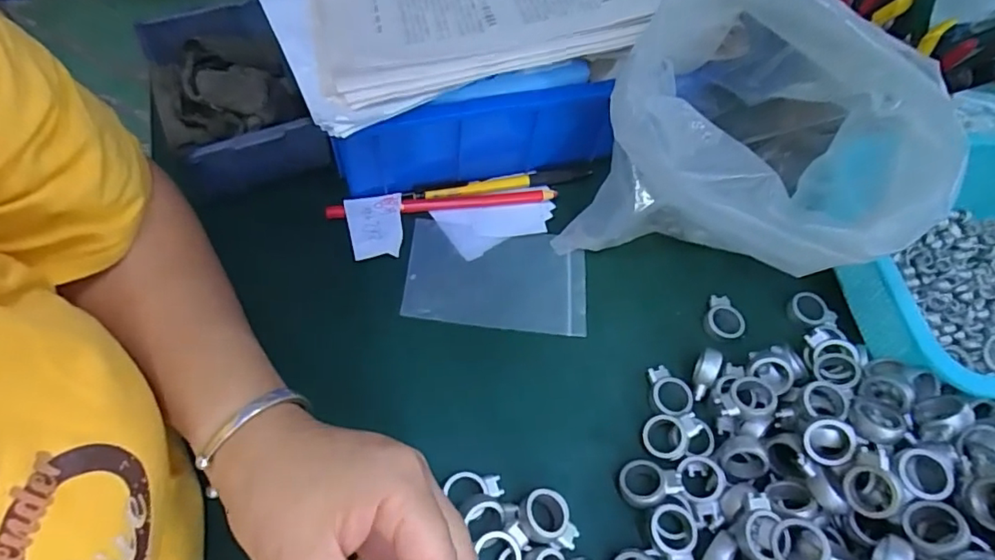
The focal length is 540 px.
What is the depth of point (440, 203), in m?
0.399
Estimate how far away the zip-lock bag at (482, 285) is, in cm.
37.9
